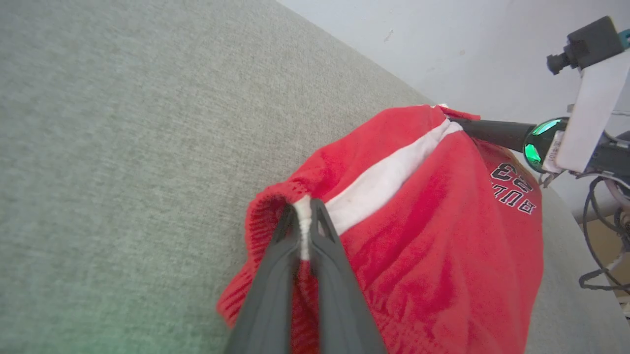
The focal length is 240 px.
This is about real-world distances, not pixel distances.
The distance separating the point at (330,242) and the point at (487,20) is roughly 47.5 centimetres.
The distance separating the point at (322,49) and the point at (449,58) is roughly 34.0 centimetres.
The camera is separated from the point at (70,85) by 8.8 centimetres.
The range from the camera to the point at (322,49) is 20.5 centimetres.
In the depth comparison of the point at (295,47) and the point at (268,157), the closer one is the point at (268,157).
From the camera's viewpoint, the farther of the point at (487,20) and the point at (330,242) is the point at (487,20).
